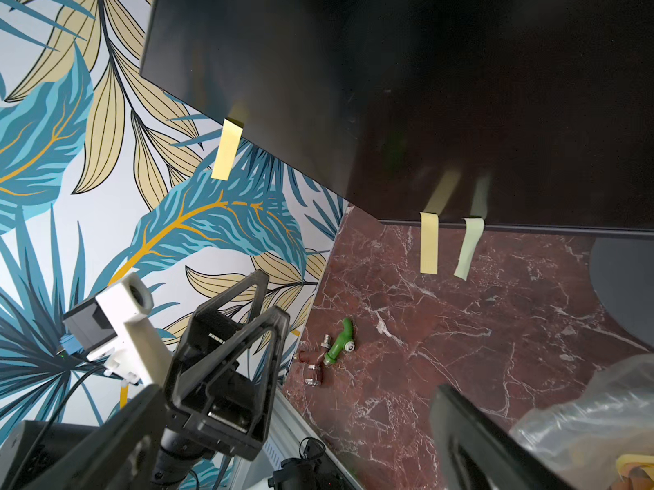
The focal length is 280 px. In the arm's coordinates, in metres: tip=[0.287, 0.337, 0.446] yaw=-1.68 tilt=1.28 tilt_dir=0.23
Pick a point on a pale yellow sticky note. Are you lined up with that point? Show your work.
Pale yellow sticky note: pixel (230, 131)
Going straight down, the gripper lands at: (572, 451)
Gap right in the picture ~ -0.084 m
Gap up in the picture ~ 0.237 m
Picture right, in the arm's axes = (cos(yaw), sin(yaw)) = (cos(-1.68), sin(-1.68)) = (-0.109, -0.994)
Picture up, in the arm's axes = (-sin(yaw), cos(yaw)) = (0.994, -0.109)
Move = gap right * picture right + gap up * picture up = -0.084 * (-0.109, -0.994) + 0.237 * (0.994, -0.109) = (0.245, 0.058) m
New position = tip + move = (0.287, 0.337) + (0.245, 0.058) = (0.532, 0.395) m
Distance to move = sqrt(0.245**2 + 0.058**2) = 0.252 m
Lined up (within 0.02 m)? 0.252 >= 0.02, so no
